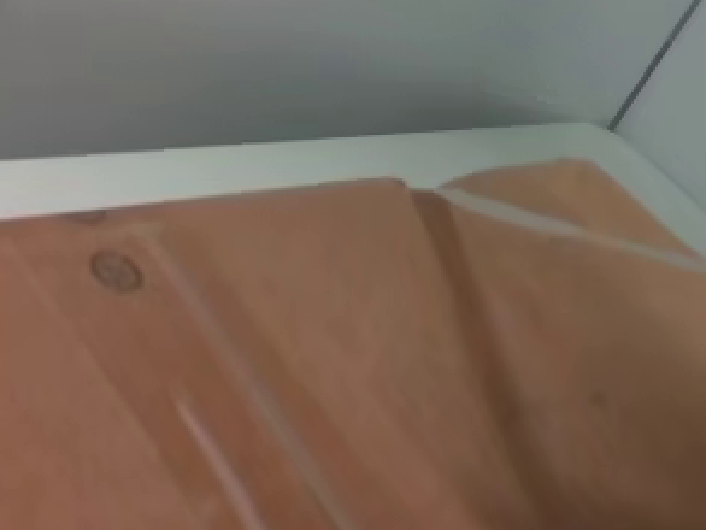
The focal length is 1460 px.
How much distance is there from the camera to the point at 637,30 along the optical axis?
0.81 m

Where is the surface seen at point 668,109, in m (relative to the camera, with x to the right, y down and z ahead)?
(0.181, -0.089, 0.830)

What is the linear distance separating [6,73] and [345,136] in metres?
0.19

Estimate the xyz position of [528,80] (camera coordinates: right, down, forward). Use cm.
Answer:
(9.7, -10.2, 80.2)

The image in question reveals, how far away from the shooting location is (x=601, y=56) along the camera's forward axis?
2.661 ft

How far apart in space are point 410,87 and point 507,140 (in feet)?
0.21

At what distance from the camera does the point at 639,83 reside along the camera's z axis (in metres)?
0.84

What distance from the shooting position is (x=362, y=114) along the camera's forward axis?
30.19 inches

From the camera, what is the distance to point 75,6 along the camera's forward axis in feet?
2.11

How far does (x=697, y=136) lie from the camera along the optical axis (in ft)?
2.69

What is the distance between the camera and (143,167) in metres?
0.62

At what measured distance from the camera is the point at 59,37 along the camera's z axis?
2.140 ft

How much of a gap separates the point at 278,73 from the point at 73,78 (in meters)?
0.10

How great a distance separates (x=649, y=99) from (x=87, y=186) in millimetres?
376

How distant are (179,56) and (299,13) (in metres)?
0.06

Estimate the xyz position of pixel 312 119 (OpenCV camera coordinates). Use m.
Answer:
(-0.021, -0.075, 0.752)

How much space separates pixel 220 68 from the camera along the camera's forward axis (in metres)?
0.70
